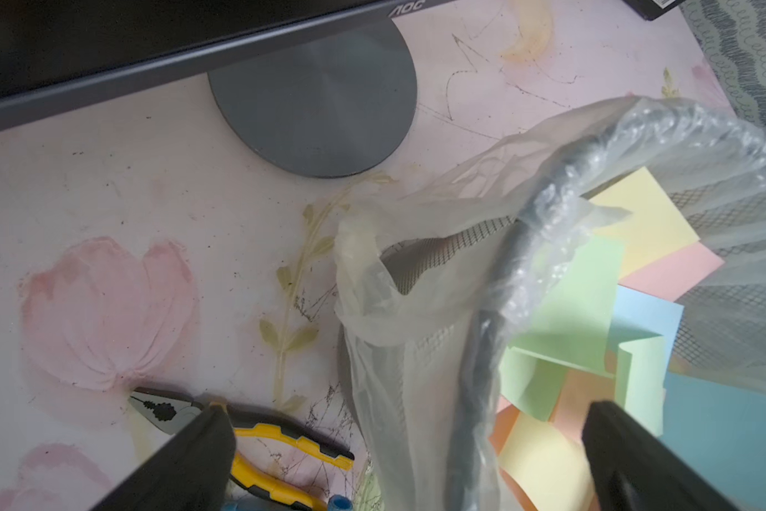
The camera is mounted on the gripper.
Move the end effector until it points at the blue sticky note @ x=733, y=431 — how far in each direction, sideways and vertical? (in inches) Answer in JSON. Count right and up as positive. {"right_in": 6.7, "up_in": -3.7}
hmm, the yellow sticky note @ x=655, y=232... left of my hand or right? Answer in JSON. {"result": "right"}
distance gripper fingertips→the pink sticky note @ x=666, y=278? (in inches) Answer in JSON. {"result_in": 7.2}
